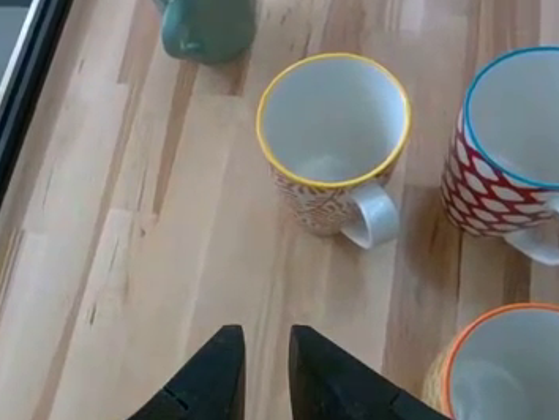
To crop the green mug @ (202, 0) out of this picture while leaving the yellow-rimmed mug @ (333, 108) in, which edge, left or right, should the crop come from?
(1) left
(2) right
(1)
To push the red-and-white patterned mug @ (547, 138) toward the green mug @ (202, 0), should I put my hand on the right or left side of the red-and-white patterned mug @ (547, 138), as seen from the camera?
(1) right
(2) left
(1)
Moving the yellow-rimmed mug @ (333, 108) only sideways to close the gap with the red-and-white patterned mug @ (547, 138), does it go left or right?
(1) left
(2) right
(2)
